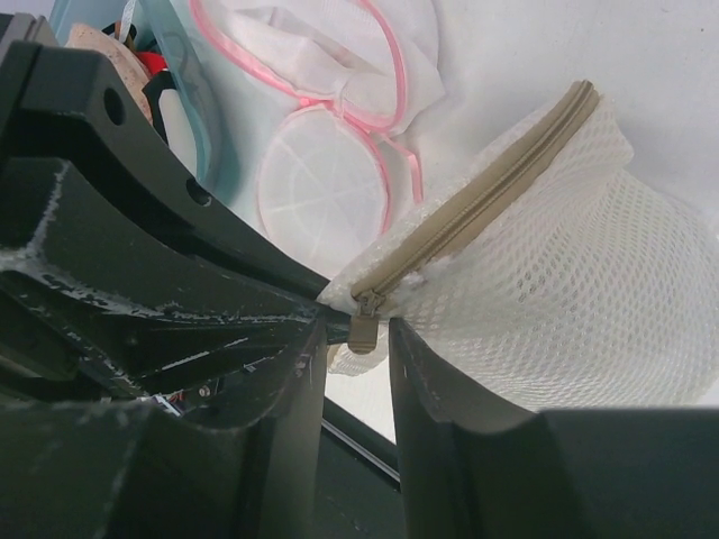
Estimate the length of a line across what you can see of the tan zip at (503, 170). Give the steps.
Real span ~ 10.7 cm
Edges: (349, 332), (589, 82)
Span in pixels = sqrt((589 - 349)**2 + (332 - 82)**2) = 347 px
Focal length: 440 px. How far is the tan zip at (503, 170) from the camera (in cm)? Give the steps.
Distance from the camera = focal length * real span / span in pixels = 440 * 10.7 / 347 = 13.6 cm
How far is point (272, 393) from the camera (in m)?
0.084
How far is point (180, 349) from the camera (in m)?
0.137
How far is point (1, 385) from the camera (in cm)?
10.2
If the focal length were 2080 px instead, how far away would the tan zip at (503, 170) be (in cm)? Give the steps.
Distance from the camera = focal length * real span / span in pixels = 2080 * 10.7 / 347 = 64.1 cm
